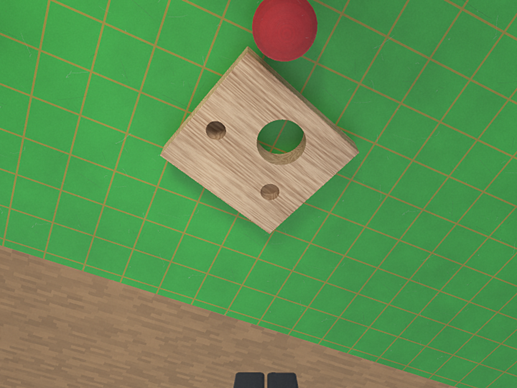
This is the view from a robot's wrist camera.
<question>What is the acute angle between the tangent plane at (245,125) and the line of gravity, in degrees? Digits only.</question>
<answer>90</answer>
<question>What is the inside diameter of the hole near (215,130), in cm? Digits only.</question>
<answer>1.5</answer>
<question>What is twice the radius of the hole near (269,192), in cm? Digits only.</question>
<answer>1.6</answer>
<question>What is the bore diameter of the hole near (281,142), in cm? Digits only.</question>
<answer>3.8</answer>
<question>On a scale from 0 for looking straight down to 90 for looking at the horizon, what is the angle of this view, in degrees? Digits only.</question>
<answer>31</answer>
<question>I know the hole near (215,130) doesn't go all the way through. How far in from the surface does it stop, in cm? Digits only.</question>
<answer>1.7</answer>
